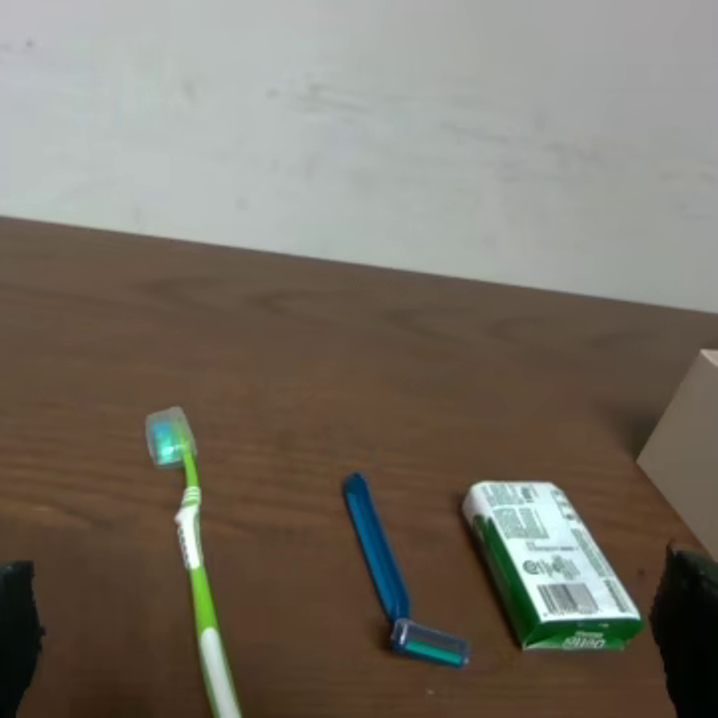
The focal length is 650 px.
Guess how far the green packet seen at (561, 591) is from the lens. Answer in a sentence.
Looking through the camera, the green packet seen at (561, 591) is about 29.2 cm away.
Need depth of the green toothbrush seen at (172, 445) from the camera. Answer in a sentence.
Relative to the camera, the green toothbrush seen at (172, 445) sits at a depth of 34.5 cm.
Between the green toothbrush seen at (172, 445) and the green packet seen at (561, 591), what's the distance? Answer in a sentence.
The distance of the green toothbrush seen at (172, 445) from the green packet seen at (561, 591) is about 20.5 cm.
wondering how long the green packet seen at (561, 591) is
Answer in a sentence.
Along its longest axis, the green packet seen at (561, 591) measures 8.6 cm.
